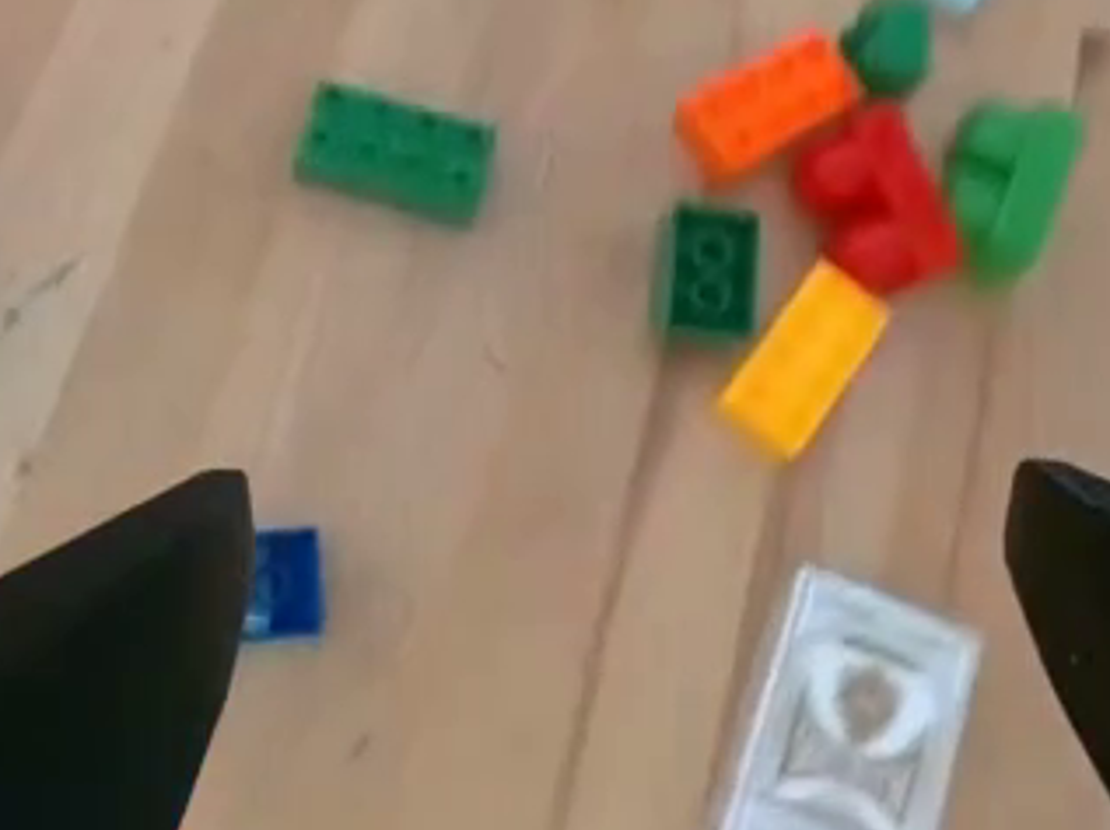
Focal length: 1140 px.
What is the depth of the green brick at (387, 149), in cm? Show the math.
Physical size ≈ 6.3 cm
Edges: (306, 125), (487, 180)
Size in the image = √((487 - 306)² + (180 - 125)²) = 189 px
Depth = focal length × physical size / size in the image = 1140 × 6.3 / 189 = 38.0 cm
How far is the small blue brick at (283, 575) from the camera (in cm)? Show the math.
Physical size ≈ 3.2 cm
Edges: (283, 527), (283, 639)
Size in the image = 639 - 527 = 112 px
Depth = focal length × physical size / size in the image = 1140 × 3.2 / 112 = 32.6 cm
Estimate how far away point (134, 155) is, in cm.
38.6
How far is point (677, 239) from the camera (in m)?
0.39
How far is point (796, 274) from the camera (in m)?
0.41
